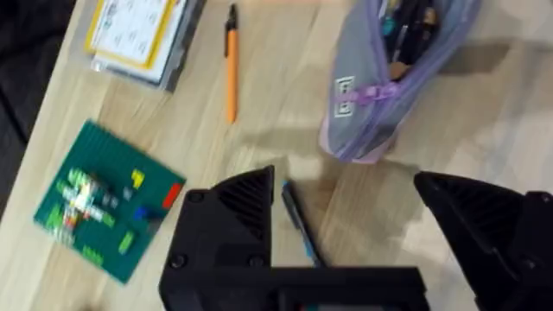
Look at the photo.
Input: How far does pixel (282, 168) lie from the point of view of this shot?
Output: 37.7 cm.
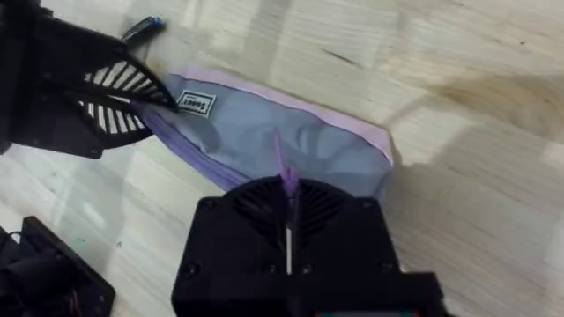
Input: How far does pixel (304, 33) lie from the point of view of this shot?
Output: 28.0 cm.
